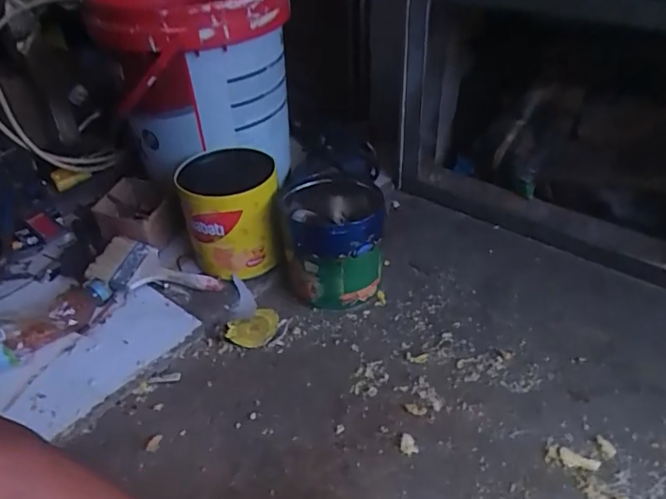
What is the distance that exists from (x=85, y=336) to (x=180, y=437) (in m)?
0.218

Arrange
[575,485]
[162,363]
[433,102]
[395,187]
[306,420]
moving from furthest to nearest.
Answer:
[395,187] → [433,102] → [162,363] → [306,420] → [575,485]

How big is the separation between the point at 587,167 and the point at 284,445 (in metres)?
0.648

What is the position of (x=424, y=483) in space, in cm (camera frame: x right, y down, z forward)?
(9.9, 25.5, 57.1)

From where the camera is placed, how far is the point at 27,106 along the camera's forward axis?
40.01 inches

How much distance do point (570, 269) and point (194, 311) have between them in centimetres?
57.3

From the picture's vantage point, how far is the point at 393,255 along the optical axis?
86.2 cm

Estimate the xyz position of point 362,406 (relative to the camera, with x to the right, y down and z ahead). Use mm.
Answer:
(37, 195, 652)

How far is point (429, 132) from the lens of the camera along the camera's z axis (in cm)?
96.7

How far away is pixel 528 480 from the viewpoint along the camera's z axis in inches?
22.46

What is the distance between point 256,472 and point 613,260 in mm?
607

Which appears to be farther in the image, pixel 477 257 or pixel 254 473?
pixel 477 257

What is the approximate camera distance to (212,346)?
731 mm

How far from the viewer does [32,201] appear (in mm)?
970

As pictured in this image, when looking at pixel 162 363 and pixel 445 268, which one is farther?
pixel 445 268

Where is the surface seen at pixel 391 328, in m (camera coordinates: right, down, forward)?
(0.083, 0.112, 0.744)

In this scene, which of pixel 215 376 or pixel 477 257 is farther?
pixel 477 257

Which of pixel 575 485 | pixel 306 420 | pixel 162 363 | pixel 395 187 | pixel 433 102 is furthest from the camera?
pixel 395 187

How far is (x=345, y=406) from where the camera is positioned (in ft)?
2.146

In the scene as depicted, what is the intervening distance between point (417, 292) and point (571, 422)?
27.4 centimetres

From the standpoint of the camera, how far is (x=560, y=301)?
0.761 m

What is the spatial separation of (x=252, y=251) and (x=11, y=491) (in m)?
0.545

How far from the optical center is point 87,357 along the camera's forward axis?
0.705 meters
